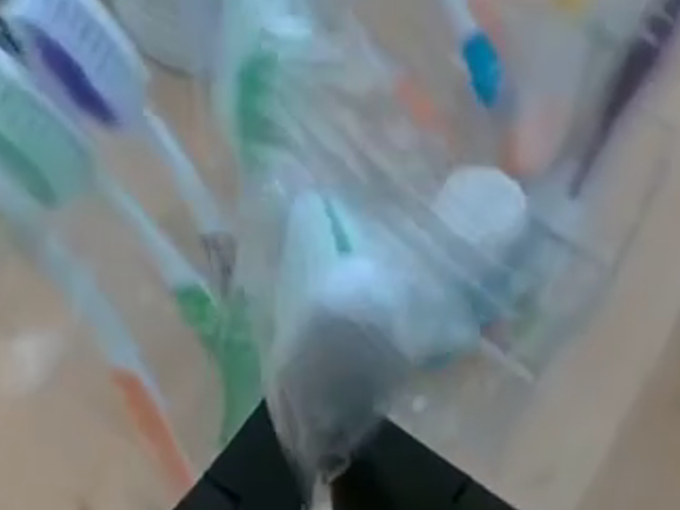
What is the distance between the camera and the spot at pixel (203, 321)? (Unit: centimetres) The camera is 23.7 centimetres from the spot at pixel (203, 321).
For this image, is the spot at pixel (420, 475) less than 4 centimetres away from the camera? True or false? false
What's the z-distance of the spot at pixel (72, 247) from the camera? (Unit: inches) 9.5 inches or so.
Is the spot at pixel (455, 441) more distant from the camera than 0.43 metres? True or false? false
